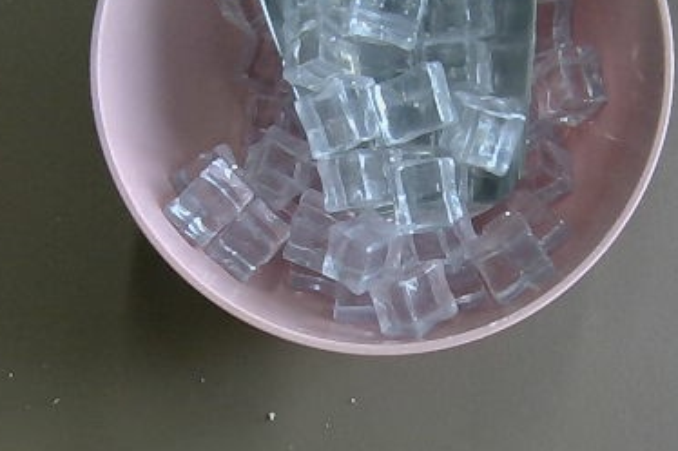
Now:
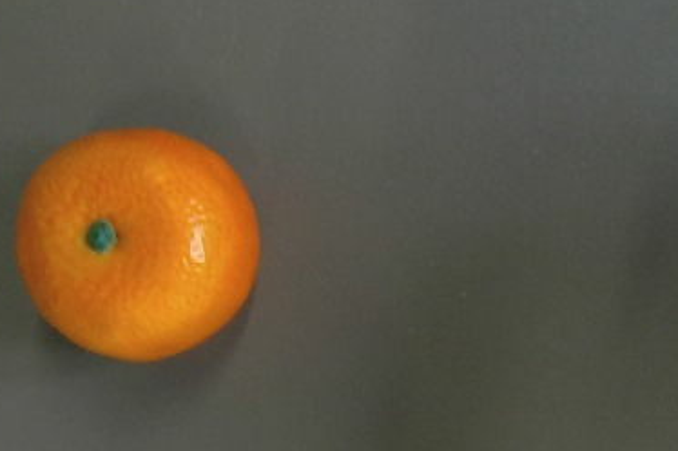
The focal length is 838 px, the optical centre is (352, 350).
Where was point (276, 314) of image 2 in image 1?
out of view
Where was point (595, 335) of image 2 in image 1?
[66, 120]
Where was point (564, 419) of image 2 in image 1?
[52, 183]
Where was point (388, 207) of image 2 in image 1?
out of view
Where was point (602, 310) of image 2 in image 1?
[68, 102]
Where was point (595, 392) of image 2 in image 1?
[71, 160]
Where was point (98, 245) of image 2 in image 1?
out of view
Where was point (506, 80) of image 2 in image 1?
out of view
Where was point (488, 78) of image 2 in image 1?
out of view
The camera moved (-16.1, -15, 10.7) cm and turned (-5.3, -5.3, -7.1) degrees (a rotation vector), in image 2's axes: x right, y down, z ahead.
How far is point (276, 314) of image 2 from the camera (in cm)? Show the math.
In image 1: out of view, so can't triangulate
Depth by eye ≈ 29.2 cm
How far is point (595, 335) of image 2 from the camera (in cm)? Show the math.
In image 1: (66, 120)
Lens distortion: small
With the camera's turn undone = (66, 120) rotated by (5.3, 5.3, 7.1) degrees = (178, 12)
Parallax in x = 178 - 595 = -417 px
Pixels from centre = 178 - 352 = -174 px
Depth = (focal length · move right - pixels from centre · move ahead) / parallax = (838 · (-16.1) - (-174) · 10.7) / (-417) = (-13491.8 - (-1861.8)) / (-417) = -11630 / (-417) = 27.9 cm
